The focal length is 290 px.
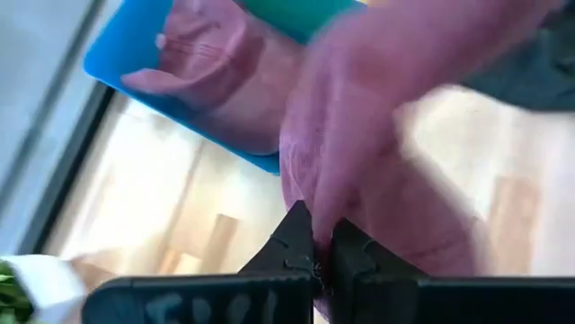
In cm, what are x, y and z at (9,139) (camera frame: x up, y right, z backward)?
(3.3, -35.9, -36.8)

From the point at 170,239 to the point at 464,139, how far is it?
1.079 ft

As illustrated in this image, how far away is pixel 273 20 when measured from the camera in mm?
347

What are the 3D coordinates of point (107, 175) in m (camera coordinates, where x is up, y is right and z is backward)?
(-0.013, -0.214, -0.339)

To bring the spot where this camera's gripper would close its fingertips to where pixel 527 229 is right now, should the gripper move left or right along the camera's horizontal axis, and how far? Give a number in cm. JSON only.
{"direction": "right", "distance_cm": 21.7}

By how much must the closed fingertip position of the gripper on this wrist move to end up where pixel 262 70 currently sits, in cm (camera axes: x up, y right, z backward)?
(11.3, -3.7, -18.2)

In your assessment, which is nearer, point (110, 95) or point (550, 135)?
point (550, 135)

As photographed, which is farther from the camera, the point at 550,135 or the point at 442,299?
the point at 550,135

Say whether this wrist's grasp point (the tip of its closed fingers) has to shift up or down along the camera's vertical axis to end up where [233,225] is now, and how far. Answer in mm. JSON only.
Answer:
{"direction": "down", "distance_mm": 45}

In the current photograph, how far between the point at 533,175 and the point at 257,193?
0.277 metres

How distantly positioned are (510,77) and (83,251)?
0.500 m

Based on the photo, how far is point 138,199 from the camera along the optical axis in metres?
0.328

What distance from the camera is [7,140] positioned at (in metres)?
0.368

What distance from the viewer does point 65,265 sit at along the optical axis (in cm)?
31.3

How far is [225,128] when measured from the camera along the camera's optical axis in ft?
1.014

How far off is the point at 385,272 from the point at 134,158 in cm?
34.5

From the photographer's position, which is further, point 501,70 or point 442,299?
point 501,70

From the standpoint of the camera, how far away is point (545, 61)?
292mm

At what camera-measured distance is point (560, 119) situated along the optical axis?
29.0 centimetres

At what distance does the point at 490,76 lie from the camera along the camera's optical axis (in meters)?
0.303

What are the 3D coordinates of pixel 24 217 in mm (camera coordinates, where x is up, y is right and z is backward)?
(-59, -302, -327)

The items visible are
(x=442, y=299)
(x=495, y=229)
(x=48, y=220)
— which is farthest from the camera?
(x=48, y=220)

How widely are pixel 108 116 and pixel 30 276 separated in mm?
186

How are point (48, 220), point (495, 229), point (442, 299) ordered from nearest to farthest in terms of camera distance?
point (442, 299) → point (495, 229) → point (48, 220)

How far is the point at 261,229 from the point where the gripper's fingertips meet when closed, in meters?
0.205

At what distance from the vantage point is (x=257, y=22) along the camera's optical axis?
30.2 centimetres

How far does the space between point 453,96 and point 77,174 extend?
1.433ft
